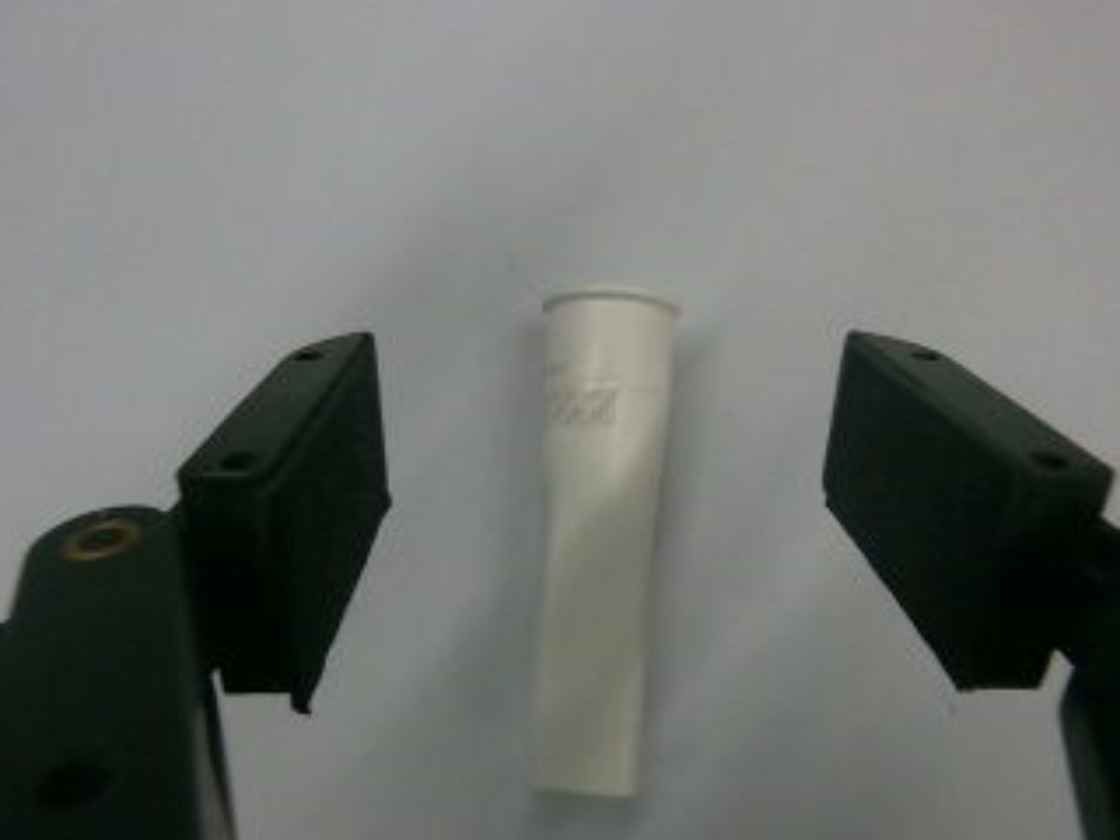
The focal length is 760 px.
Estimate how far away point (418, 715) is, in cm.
15.5
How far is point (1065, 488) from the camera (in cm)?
7.1
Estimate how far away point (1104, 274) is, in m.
0.157
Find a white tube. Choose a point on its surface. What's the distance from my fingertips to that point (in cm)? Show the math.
Where the fingertips would meet: pixel (623, 434), depth ~ 11.2 cm
White tube: pixel (610, 323), depth ~ 14.2 cm
Ahead = object depth - fingertip depth = 14.2 - 11.2 = 3.0 cm
Right of the fingertips ~ 0.0 cm
Down from the fingertips ~ -2.0 cm
Straight-line distance = sqrt(ahead**2 + right**2 + down**2) = sqrt(3.0**2 + 0.0**2 + (-2.0)**2) = 3.6 cm
